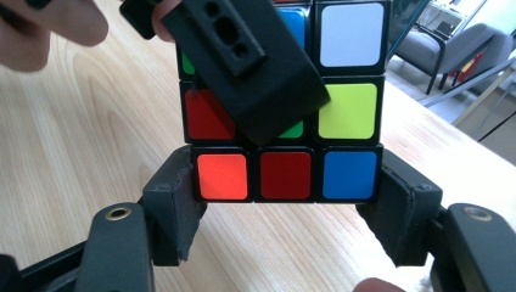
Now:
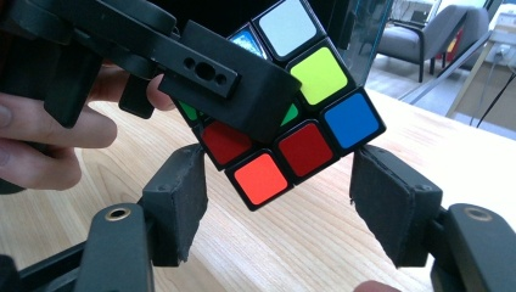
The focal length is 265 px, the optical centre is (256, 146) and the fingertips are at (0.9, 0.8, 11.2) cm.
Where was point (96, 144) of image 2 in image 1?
[81, 38]
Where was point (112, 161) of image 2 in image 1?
[106, 77]
